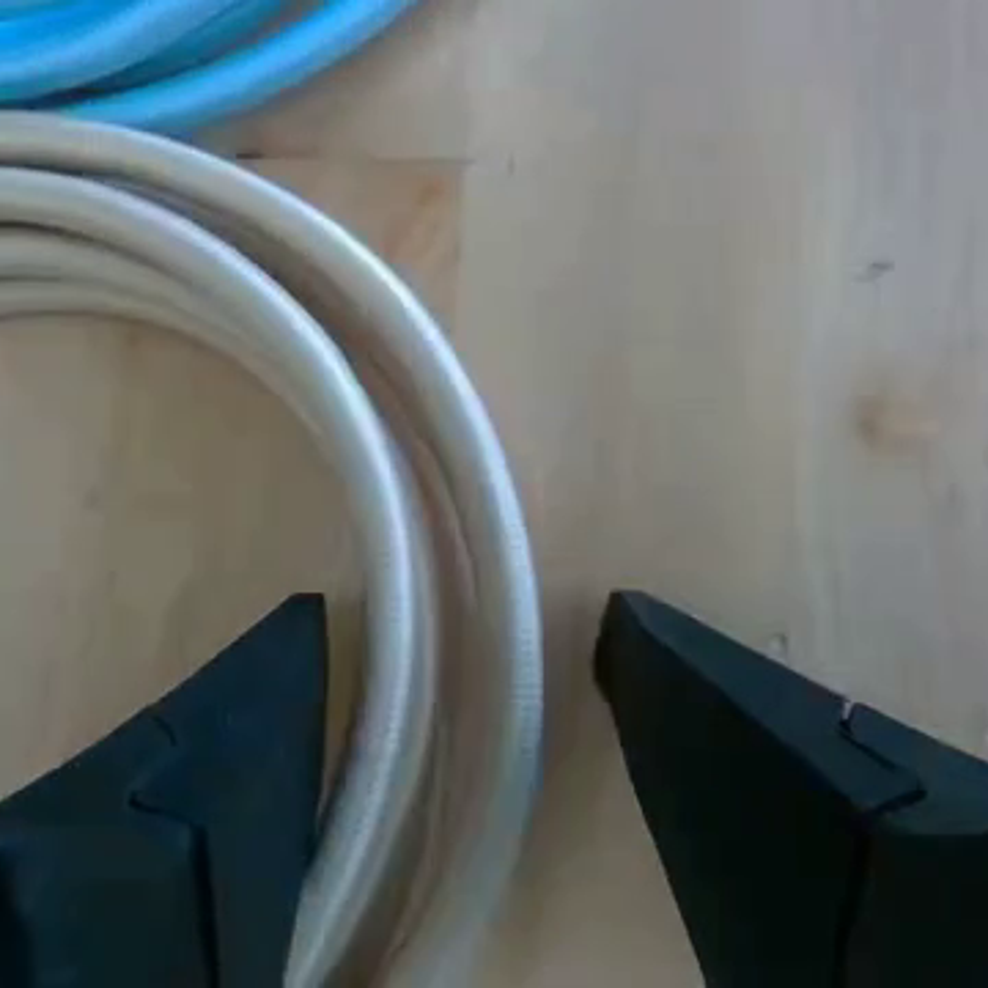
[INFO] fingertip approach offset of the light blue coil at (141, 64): 35 mm
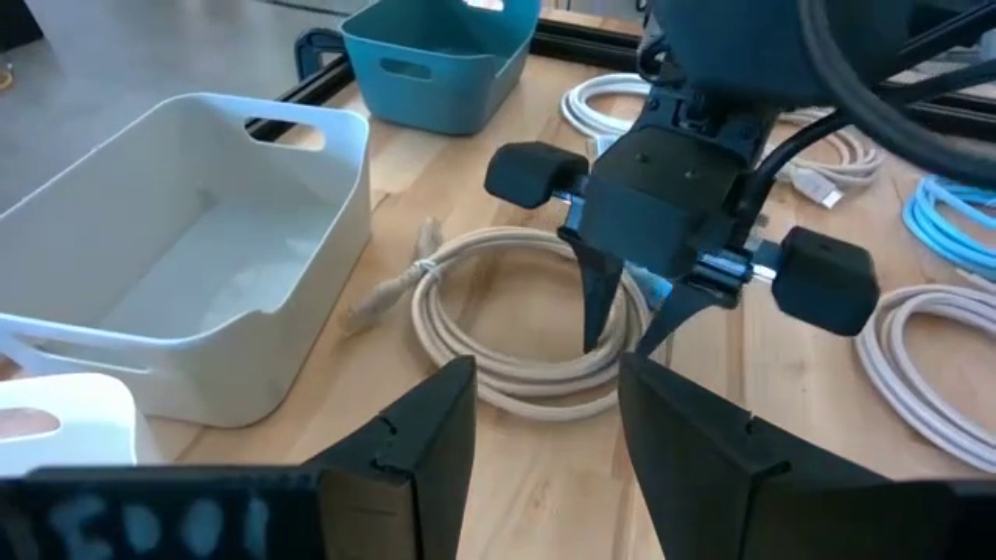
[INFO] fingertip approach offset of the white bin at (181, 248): 232 mm
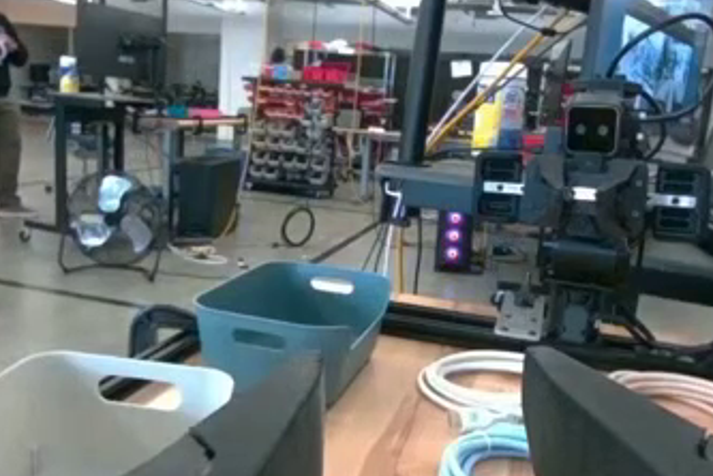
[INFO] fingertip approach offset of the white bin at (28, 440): 279 mm
